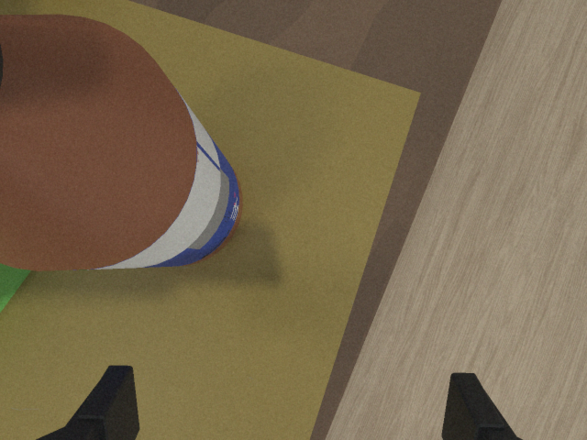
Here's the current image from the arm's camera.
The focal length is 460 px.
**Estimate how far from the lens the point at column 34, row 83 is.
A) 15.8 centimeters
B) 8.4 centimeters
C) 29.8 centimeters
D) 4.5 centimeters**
B)

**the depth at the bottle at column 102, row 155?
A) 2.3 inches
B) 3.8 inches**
B)

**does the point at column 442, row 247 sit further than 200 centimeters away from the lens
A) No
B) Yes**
A)

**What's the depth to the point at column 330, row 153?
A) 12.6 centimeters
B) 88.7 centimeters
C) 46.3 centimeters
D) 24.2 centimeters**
D)

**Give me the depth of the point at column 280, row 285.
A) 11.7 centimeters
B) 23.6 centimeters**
B)

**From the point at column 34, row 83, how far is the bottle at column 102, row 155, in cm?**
1.9 centimeters

